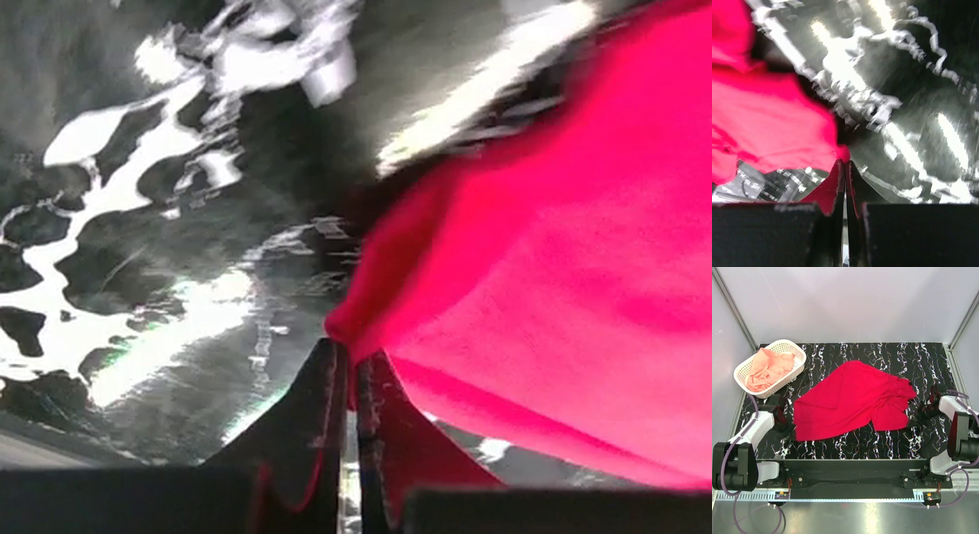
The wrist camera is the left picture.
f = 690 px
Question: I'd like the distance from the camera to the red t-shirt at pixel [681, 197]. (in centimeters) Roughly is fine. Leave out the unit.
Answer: 14

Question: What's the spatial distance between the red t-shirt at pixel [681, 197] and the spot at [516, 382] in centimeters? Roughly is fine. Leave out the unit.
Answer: 6

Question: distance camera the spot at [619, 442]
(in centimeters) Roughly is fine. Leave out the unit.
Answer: 21

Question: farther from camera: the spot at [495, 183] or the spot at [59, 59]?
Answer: spot at [495, 183]

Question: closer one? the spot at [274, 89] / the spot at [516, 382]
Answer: spot at [274, 89]

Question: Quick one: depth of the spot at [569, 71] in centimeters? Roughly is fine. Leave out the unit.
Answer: 12

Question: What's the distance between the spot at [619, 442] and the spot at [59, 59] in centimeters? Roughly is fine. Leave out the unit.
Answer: 18

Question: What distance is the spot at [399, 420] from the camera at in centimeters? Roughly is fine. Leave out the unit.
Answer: 10

